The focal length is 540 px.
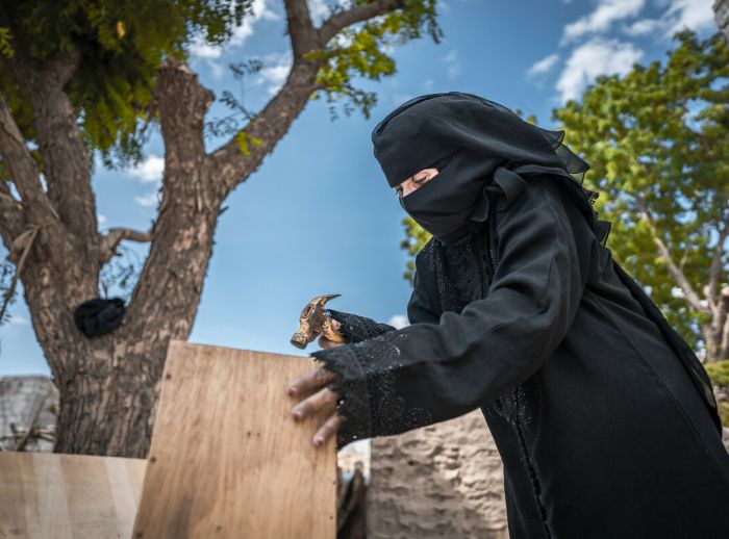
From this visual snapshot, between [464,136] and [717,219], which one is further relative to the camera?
[717,219]

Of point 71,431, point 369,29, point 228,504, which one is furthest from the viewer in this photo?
point 369,29

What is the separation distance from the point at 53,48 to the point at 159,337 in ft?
7.96

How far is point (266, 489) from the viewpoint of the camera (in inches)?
36.7

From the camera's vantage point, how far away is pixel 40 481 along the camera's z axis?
1970 mm

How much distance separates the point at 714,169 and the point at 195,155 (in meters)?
10.5

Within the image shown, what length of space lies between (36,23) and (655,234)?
11.0m

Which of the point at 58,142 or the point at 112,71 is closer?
the point at 58,142

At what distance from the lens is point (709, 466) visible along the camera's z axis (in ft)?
3.80

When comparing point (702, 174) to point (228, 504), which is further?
point (702, 174)

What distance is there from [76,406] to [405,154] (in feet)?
8.31

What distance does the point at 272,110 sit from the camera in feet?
14.9

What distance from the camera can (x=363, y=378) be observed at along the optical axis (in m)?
0.95

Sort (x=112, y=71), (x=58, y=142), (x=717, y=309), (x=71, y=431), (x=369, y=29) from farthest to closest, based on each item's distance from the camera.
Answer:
1. (x=717, y=309)
2. (x=369, y=29)
3. (x=112, y=71)
4. (x=58, y=142)
5. (x=71, y=431)

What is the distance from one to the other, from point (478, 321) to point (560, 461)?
0.45 metres

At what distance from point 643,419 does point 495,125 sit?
815mm

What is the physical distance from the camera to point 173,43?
4223mm

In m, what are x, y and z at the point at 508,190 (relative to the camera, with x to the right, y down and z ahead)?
(0.34, -0.18, 1.26)

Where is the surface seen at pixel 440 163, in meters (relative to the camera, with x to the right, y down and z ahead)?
(0.20, -0.27, 1.40)

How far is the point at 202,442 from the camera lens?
928 millimetres

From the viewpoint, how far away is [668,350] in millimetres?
1313

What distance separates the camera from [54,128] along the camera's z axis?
149 inches

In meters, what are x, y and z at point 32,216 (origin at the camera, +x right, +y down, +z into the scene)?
(-2.09, -0.33, 3.40)
